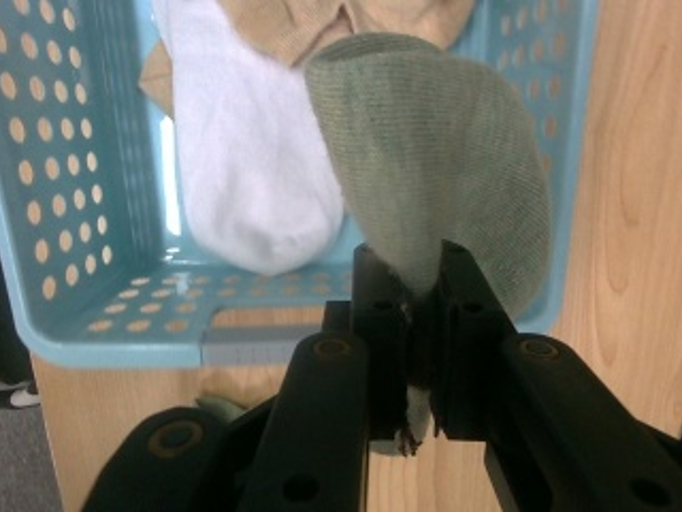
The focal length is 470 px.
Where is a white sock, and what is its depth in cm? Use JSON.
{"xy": [263, 201], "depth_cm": 22.4}
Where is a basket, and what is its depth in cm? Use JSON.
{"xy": [118, 291], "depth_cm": 21.9}
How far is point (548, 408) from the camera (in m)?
0.06
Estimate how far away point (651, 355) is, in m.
0.30
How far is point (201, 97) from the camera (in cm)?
20.6
